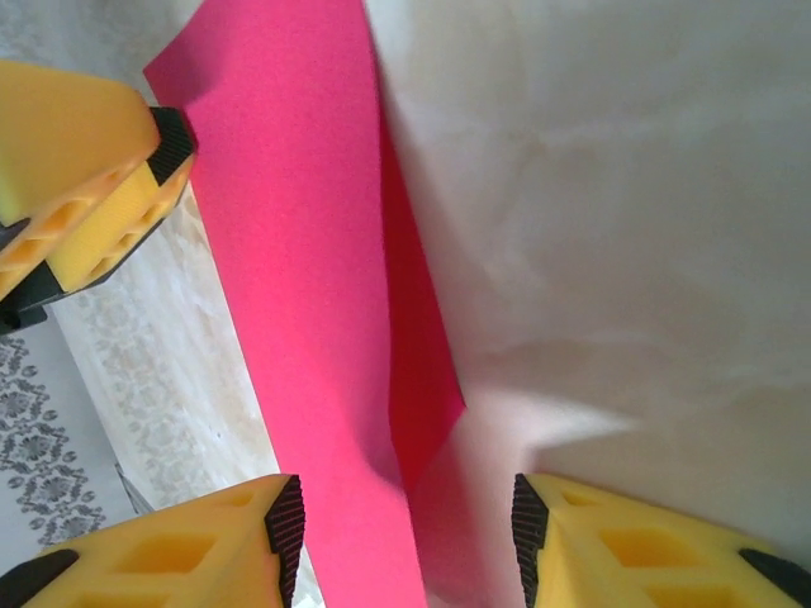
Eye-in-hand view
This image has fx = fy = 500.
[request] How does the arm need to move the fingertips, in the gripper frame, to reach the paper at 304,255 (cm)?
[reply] 2.5 centimeters left, 3.1 centimeters up and 4.7 centimeters forward in the gripper frame.
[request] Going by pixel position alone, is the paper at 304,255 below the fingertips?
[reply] No.
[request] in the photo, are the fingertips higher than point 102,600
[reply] Yes.
